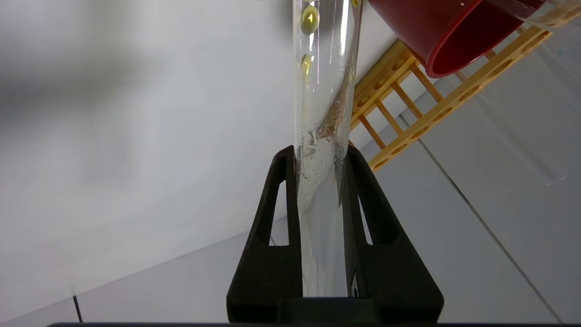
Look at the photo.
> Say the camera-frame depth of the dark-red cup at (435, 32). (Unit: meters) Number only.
0.143
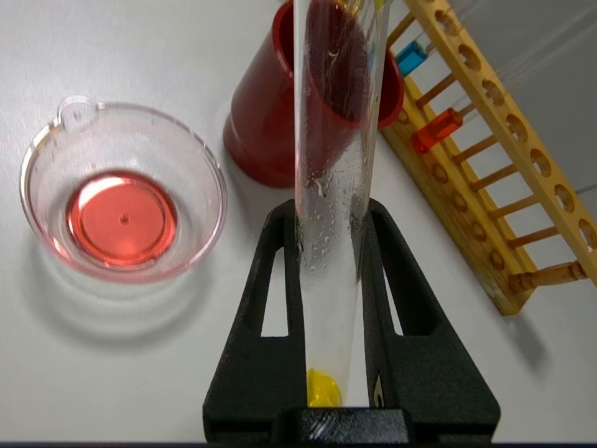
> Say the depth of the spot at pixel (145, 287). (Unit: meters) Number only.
0.211
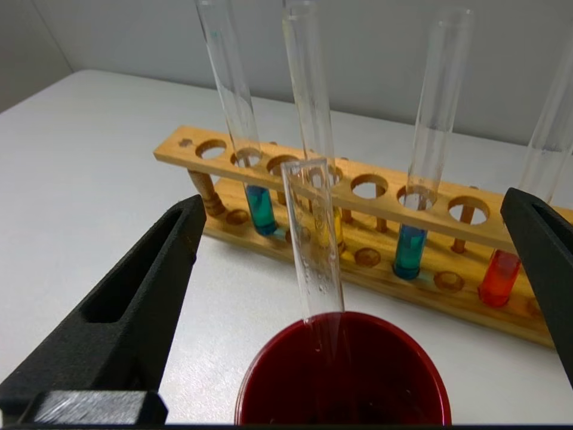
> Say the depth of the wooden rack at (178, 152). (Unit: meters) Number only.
0.286
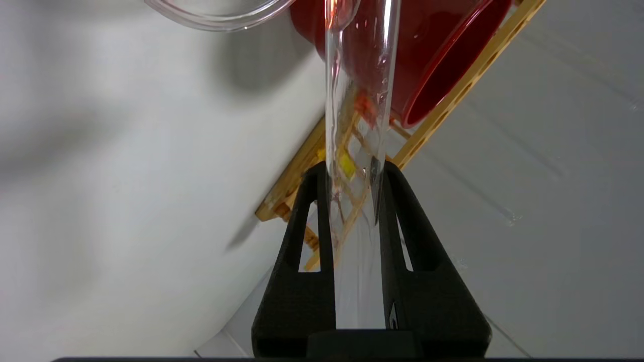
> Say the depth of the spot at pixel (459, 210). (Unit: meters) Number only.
0.477
